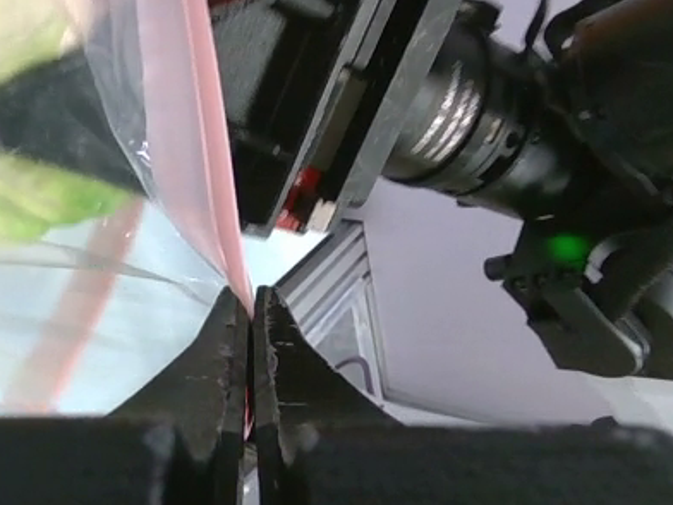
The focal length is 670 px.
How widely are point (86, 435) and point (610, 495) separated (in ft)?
0.083

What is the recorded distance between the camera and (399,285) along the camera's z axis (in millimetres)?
924

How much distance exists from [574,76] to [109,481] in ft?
0.732

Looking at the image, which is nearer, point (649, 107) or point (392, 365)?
point (649, 107)

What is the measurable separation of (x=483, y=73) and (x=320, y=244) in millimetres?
624

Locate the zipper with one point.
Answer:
(184, 55)

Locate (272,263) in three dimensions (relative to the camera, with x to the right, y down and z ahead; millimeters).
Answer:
(-74, 10, 736)

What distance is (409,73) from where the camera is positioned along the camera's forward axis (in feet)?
0.577

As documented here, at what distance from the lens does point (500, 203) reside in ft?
0.796

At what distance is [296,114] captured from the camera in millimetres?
176

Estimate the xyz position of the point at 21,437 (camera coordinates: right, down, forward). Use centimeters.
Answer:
(-1.6, 0.9, 3.2)

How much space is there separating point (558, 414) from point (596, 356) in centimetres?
68.6

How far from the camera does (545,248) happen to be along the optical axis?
0.257 metres

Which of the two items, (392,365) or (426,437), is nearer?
(426,437)

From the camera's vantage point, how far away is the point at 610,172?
23.9 cm

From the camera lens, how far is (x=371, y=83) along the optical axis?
7.03 inches

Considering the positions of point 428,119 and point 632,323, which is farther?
point 632,323

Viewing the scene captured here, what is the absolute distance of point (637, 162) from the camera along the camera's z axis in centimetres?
22.6
